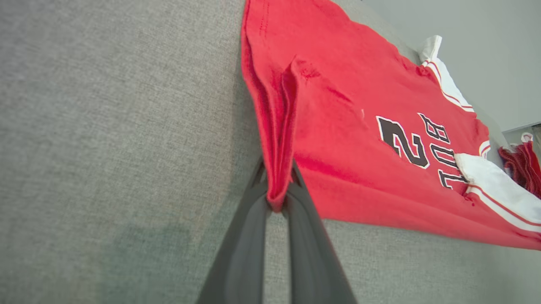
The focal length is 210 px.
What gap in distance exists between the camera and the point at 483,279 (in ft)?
0.800

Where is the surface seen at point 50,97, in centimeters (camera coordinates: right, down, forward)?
(-11.2, -2.4, 9.9)

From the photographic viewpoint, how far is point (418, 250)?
19.2 cm

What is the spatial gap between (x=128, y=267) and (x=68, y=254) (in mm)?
27

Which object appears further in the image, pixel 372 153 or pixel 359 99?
pixel 359 99

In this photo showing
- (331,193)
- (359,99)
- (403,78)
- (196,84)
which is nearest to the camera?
(196,84)

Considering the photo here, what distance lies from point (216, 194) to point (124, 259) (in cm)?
5.4

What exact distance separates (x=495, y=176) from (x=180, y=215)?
38.9cm

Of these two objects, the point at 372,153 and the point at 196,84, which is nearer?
the point at 196,84

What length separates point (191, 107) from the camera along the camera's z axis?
12.8 cm

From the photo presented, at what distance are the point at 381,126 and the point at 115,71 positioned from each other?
22.2cm

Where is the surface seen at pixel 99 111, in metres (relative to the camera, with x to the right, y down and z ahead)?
(-0.091, -0.018, 0.107)

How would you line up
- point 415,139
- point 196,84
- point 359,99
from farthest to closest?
point 415,139, point 359,99, point 196,84

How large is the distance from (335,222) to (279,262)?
0.054 meters

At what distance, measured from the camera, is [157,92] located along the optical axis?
0.122 metres

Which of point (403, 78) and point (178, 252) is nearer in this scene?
point (178, 252)

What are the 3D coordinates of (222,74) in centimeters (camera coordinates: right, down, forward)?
(-3.3, -4.9, 14.3)

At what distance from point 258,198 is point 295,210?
0.046 ft

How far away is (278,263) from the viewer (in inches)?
5.20

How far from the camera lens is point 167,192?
0.113 meters

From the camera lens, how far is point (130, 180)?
0.107 meters

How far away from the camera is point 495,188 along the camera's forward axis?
253 mm

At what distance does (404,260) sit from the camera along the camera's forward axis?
0.181 meters
